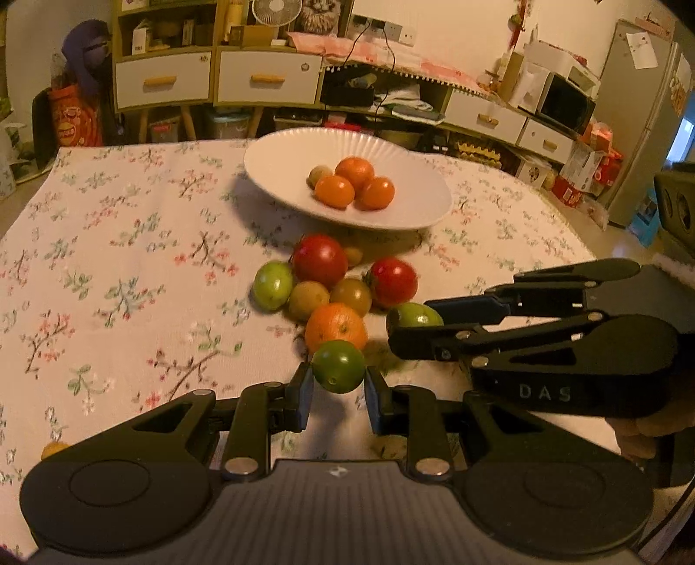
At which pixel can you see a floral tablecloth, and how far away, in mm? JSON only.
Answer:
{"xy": [130, 261], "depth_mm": 220}

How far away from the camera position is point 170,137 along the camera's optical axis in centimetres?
101.1

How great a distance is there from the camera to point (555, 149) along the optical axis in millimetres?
1334

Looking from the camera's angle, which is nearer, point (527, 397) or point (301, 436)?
point (527, 397)

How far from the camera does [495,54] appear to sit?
1.142 metres

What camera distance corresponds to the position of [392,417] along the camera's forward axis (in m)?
0.100

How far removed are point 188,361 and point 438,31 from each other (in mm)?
1629

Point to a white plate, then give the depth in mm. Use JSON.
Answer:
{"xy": [278, 165], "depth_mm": 306}

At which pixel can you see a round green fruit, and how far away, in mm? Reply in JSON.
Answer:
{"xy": [338, 366], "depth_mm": 148}

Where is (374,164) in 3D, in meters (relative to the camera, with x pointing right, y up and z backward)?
(0.043, 0.157, -0.358)

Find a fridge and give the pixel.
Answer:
[643,122]

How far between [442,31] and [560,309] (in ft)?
5.163

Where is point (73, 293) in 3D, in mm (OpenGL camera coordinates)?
(-203, 4, -186)

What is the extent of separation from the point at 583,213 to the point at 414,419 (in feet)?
7.003

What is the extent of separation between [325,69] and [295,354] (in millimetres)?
1118

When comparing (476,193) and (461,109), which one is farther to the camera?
(461,109)

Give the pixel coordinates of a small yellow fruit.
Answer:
[54, 449]

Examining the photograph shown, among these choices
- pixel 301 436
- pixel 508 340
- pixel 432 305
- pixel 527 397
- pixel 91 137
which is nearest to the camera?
pixel 527 397

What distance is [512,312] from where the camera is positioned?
168 millimetres

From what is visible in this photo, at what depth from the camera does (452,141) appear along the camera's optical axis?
1281 mm

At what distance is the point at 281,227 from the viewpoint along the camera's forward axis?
278 millimetres

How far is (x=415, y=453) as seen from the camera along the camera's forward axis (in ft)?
0.216
